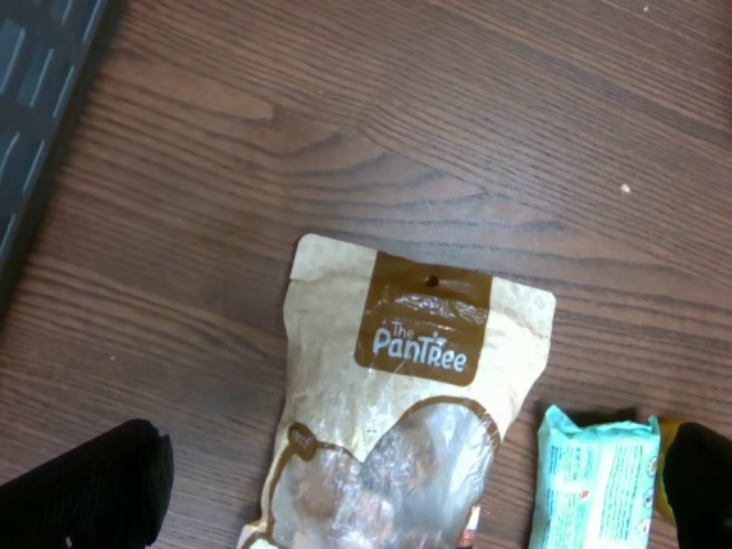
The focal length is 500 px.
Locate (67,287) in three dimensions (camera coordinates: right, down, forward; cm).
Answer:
(-16.5, 0.7, 28.7)

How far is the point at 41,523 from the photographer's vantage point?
68mm

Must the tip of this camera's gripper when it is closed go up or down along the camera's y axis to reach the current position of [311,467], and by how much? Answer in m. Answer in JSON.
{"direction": "down", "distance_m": 0.070}

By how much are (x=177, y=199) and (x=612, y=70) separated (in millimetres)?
271

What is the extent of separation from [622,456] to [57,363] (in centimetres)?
32.9

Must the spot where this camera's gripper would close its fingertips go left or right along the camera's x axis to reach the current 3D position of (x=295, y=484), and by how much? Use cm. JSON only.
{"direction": "left", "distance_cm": 4.5}

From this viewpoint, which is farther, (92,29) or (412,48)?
(412,48)

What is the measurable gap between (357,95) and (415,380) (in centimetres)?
16.5

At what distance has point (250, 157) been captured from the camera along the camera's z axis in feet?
0.941

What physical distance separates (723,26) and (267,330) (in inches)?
13.49

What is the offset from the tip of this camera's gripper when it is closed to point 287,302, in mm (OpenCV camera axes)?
(-49, -18, 183)

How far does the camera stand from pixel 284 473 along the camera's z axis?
27.5cm

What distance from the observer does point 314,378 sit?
0.268m

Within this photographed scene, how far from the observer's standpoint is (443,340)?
27.0cm

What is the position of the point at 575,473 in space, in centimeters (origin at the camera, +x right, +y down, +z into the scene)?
(12.3, 11.7, 28.1)

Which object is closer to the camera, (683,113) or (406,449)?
(406,449)

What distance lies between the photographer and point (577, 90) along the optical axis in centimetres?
29.4

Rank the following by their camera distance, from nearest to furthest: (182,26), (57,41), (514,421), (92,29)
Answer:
(57,41) → (92,29) → (182,26) → (514,421)

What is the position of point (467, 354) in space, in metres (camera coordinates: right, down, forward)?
(0.057, 0.045, 0.273)

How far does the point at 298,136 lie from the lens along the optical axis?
0.287m

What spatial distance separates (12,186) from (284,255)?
0.423 feet

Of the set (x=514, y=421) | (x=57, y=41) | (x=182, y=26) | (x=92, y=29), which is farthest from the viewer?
(x=514, y=421)

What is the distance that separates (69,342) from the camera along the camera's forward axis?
28.9 cm

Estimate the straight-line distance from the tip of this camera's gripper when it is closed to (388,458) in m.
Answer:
0.185

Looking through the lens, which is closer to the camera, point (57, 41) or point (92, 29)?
point (57, 41)

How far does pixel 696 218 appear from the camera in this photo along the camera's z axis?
0.994ft

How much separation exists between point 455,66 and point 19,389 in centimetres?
31.0
